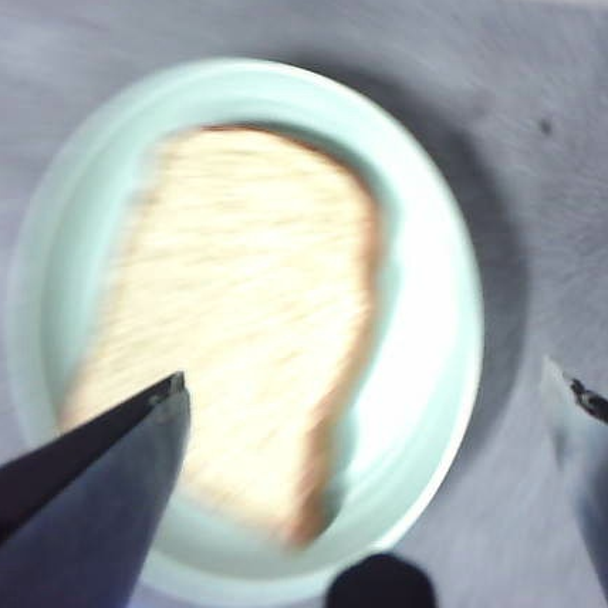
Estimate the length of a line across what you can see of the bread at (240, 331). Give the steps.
Actual size ≈ 13.6 cm
Edge pixels: (185, 490), (306, 147)
Size in pixels = √((306 − 185)² + (490 − 147)²) = 364 px
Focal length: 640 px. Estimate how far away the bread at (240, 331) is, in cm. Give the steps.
Depth = focal length × actual size ÷ size in pixels = 640 × 13.6 ÷ 364 = 23.9 cm
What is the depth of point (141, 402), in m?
0.112
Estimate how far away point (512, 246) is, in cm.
22.0
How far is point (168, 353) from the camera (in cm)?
24.4
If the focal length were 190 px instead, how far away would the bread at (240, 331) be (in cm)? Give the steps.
Depth = focal length × actual size ÷ size in pixels = 190 × 13.6 ÷ 364 = 7.1 cm
